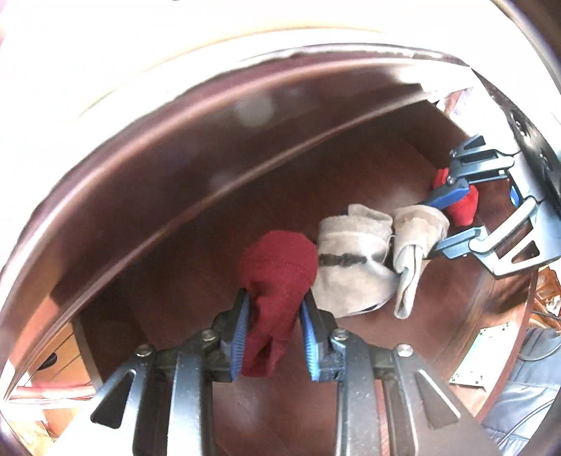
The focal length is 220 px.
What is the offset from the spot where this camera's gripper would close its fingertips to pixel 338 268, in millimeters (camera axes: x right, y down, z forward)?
(45, -15, 15)

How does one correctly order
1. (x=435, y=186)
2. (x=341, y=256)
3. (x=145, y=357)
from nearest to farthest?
(x=145, y=357) → (x=341, y=256) → (x=435, y=186)

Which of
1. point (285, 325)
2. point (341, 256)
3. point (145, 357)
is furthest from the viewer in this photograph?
point (341, 256)

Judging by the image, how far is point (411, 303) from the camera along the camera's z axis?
0.118 meters

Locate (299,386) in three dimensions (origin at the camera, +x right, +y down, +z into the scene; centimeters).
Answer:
(2.0, 11.9, 14.4)

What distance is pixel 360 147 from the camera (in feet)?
0.780

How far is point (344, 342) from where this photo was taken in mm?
74

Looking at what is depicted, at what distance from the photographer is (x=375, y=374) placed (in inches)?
2.46

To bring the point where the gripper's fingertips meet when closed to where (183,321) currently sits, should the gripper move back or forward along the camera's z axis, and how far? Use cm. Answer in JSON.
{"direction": "forward", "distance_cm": 3.9}

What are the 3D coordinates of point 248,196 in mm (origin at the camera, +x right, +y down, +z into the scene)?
(-27, -45, 217)

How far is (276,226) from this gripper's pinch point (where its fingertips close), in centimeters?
8.6

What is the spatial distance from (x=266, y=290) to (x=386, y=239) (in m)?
0.097

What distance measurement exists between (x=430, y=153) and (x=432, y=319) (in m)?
0.209

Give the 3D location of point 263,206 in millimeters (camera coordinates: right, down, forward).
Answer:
(-11, -34, 212)

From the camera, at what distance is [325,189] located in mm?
215

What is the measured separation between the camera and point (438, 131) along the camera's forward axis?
181 mm

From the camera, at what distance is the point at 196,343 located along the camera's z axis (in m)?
0.073

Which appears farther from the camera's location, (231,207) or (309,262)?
(231,207)

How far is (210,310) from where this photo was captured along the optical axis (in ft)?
0.572

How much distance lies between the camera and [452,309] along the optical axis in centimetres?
15.1

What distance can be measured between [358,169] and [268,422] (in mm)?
269

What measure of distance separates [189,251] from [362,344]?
17.5 centimetres

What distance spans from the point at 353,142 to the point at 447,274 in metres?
0.194

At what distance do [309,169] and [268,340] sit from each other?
0.184 metres

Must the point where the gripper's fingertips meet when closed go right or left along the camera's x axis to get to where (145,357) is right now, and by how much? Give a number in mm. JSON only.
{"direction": "left", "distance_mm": 48}

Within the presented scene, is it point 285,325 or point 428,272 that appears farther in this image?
point 428,272
